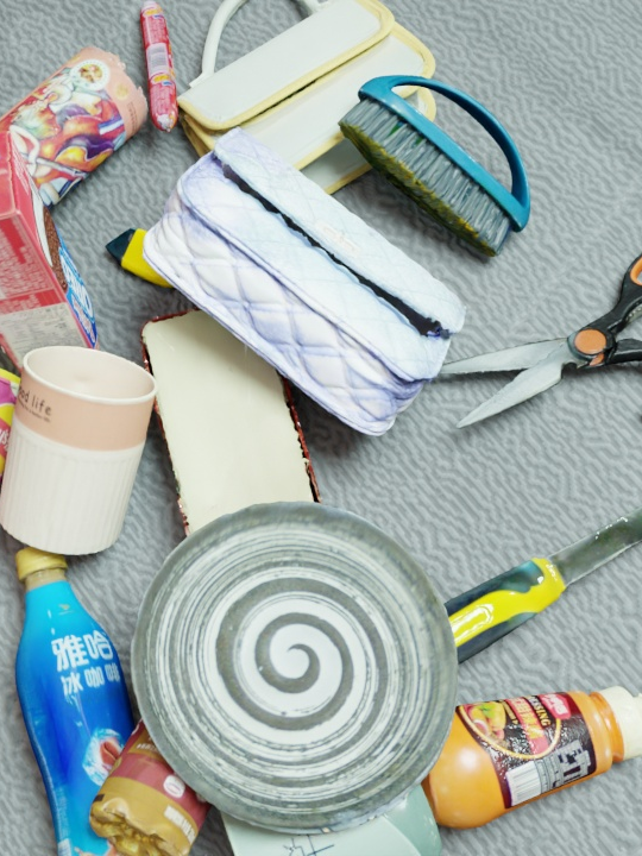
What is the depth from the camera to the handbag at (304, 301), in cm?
66.6
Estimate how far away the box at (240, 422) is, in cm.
68.7
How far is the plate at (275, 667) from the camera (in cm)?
59.4
